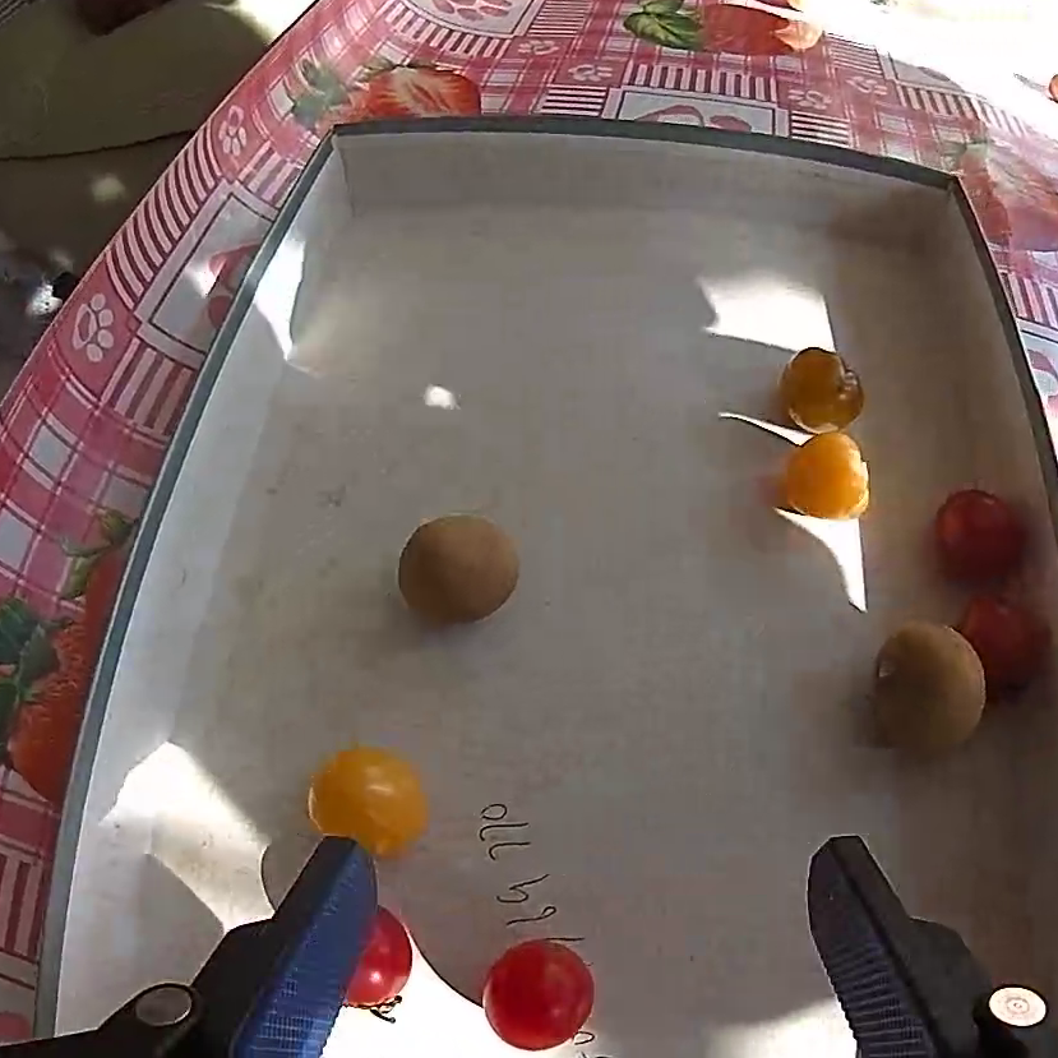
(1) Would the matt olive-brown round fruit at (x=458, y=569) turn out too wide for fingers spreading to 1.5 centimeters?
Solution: Yes.
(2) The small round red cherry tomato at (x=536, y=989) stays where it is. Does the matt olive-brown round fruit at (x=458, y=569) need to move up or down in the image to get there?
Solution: Down.
